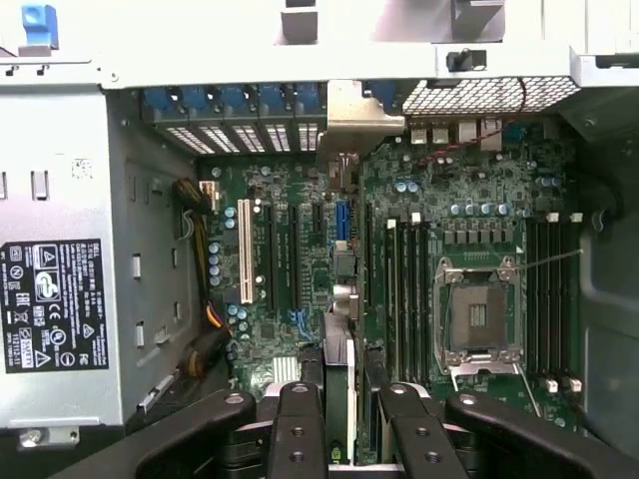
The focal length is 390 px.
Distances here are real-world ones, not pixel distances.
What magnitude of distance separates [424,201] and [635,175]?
0.15m

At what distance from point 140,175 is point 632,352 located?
36.5cm

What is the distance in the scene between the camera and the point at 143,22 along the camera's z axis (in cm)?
34.2

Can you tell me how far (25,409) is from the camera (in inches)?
7.53

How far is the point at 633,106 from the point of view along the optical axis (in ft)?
0.77

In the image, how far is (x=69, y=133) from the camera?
188 millimetres

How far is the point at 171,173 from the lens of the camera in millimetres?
277

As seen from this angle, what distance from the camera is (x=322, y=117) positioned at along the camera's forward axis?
0.23 metres

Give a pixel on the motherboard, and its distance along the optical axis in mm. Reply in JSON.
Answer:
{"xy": [300, 249], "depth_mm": 336}

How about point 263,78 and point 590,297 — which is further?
point 590,297

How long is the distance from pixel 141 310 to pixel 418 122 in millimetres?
242

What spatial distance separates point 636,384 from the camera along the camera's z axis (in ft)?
0.94

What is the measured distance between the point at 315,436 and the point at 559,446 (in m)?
0.05

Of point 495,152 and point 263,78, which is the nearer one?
point 263,78

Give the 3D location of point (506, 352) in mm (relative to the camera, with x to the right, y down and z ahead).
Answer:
(163, 94, 339)

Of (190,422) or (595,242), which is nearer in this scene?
(190,422)

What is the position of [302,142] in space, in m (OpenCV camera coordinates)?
(-0.012, -0.076, 0.291)

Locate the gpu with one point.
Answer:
(339,329)

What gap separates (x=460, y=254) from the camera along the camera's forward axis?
339 millimetres
